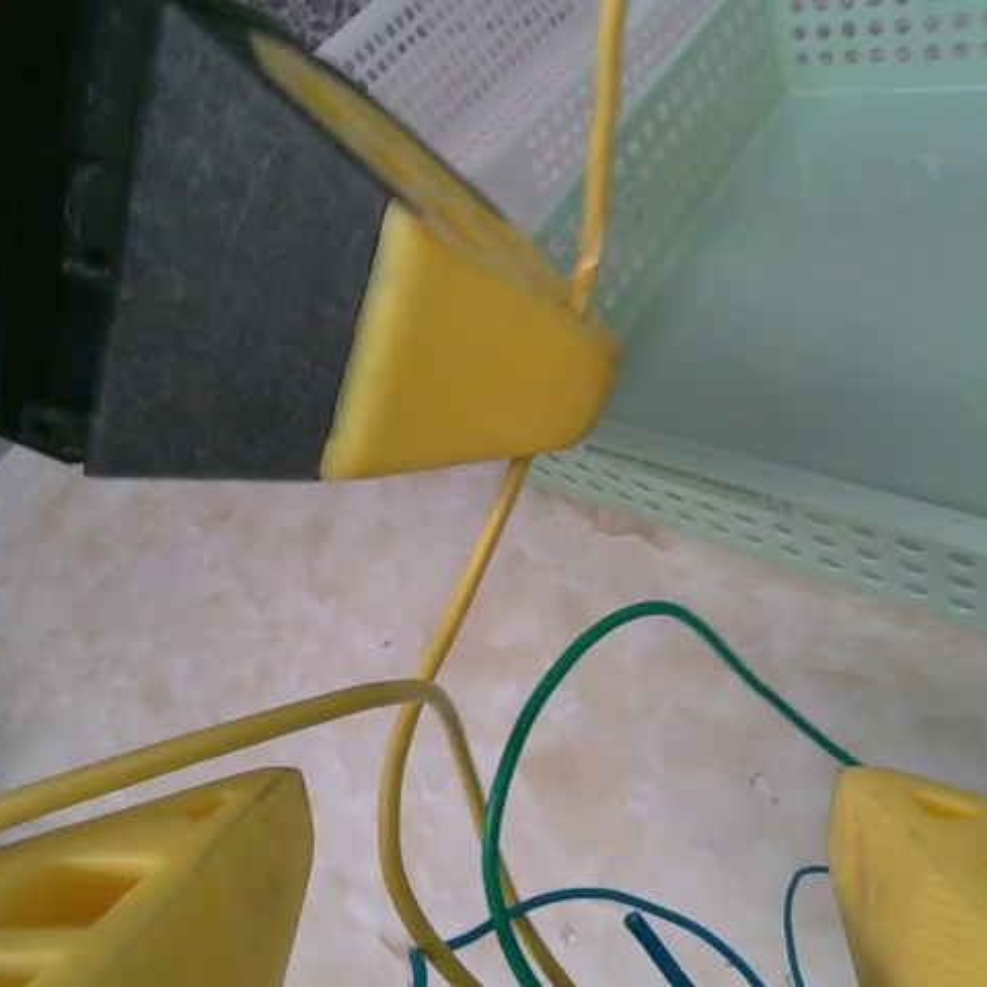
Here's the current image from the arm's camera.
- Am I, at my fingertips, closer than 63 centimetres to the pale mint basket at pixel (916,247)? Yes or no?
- Yes
